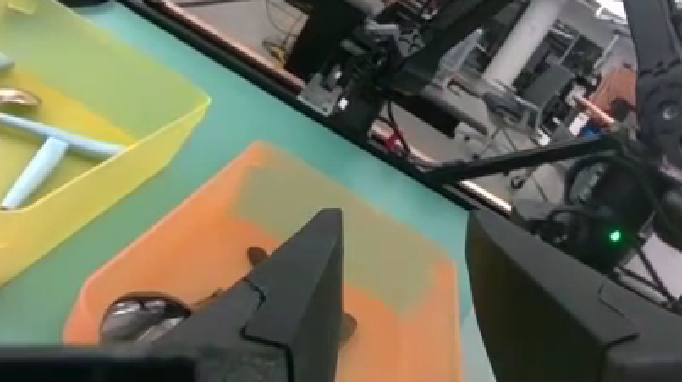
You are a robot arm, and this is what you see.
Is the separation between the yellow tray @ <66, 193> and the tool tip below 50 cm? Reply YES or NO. YES
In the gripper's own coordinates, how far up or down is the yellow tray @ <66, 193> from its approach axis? 7.3 cm down
